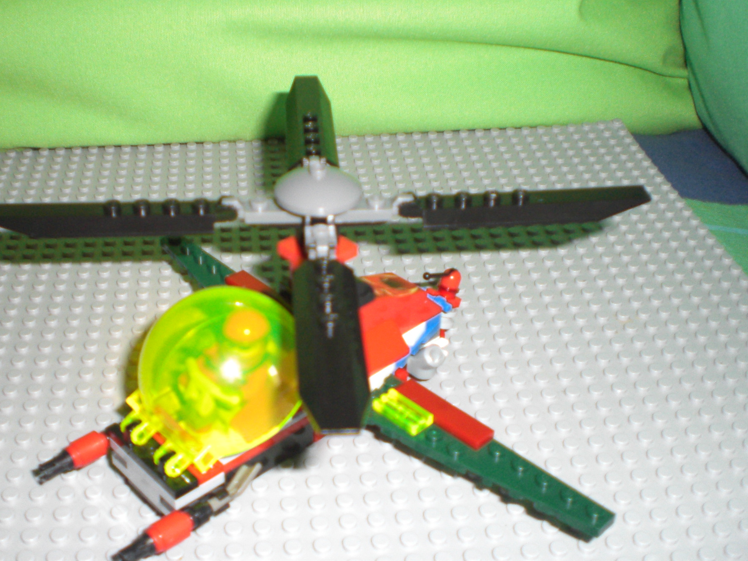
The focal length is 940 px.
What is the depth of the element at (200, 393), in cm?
25.9
